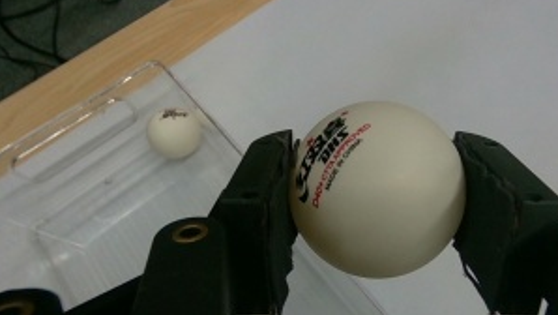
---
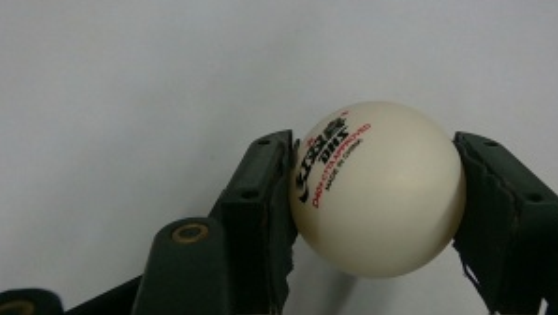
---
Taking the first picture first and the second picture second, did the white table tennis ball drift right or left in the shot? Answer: right
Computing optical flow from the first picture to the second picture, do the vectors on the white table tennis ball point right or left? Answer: right
